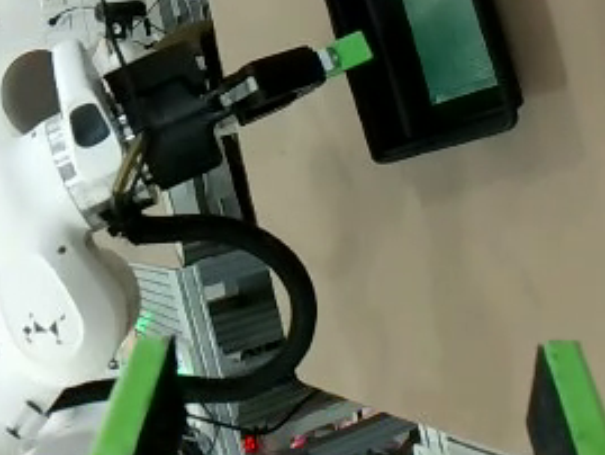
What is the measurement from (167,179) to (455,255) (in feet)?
0.750

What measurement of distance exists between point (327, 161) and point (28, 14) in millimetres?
2922

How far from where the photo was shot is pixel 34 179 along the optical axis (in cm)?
52.1

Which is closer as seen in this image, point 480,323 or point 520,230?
point 520,230

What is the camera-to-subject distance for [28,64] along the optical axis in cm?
206.9

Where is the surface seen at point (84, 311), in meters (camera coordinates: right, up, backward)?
(-0.145, -0.058, -0.524)

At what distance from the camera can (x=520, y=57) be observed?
19.57 inches

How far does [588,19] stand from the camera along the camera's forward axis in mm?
436

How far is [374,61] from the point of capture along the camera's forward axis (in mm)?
576

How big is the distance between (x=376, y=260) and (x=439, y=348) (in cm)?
10.4

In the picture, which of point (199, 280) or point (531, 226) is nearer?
point (531, 226)

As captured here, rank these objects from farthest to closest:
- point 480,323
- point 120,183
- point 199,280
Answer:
point 199,280, point 480,323, point 120,183

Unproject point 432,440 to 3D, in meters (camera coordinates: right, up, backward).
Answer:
(0.162, -0.272, -0.992)

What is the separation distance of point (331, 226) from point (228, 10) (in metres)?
0.281

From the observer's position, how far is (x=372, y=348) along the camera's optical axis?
0.780 metres

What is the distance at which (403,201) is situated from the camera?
665 mm

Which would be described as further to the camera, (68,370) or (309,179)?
(309,179)

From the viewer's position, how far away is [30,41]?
10.778 feet

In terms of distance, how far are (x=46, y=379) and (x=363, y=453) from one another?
170.7 cm

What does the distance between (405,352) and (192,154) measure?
0.973 ft

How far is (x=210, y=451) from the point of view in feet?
6.393

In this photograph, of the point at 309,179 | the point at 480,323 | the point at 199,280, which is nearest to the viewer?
the point at 480,323

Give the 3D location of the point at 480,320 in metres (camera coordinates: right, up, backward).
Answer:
(0.136, -0.073, -0.608)
